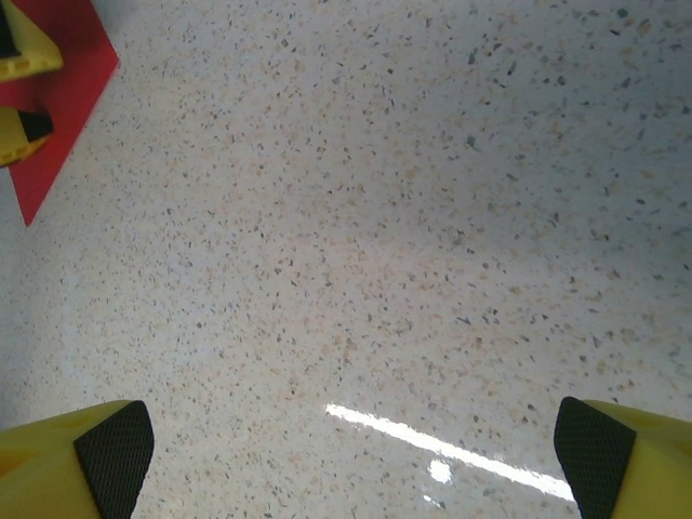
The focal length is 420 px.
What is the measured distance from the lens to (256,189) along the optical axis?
22.2cm

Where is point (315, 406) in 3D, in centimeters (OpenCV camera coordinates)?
(-1.6, 6.9, 20.4)

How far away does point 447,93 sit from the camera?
0.541 feet

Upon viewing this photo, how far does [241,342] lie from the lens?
231 millimetres

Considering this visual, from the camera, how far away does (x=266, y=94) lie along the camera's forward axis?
0.709ft

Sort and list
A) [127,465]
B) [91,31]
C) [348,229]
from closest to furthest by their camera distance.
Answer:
[127,465]
[348,229]
[91,31]

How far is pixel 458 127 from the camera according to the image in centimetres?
16.2

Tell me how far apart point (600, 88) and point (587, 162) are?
0.024 meters

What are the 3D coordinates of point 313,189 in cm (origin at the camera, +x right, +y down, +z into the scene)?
(-1.6, -3.5, 20.2)

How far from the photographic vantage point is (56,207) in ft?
1.138

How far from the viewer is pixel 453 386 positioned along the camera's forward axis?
0.166 m

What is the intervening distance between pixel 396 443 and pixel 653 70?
0.164 meters

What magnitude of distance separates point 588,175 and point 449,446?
11.3 cm

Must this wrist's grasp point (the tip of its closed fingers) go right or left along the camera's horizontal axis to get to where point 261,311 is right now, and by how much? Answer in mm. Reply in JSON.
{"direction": "left", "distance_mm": 47}

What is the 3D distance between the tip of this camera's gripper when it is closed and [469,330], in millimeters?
83

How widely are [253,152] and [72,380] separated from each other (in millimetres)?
257

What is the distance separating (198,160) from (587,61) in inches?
7.83

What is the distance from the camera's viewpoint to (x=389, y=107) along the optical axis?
0.586 feet

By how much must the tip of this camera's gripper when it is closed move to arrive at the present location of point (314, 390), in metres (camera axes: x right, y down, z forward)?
(-0.018, 0.027, 0.111)

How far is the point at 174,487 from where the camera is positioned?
0.878ft

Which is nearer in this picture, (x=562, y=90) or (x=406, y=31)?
(x=562, y=90)

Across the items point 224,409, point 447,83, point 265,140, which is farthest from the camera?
point 224,409

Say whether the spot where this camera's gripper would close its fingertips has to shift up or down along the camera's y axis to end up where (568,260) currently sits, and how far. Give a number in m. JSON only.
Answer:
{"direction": "up", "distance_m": 0.036}

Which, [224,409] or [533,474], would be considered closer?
[533,474]

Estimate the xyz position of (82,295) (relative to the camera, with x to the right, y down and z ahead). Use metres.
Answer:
(-0.206, 0.025, 0.326)

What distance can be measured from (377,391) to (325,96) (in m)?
0.136

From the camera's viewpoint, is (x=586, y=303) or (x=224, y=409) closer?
(x=586, y=303)
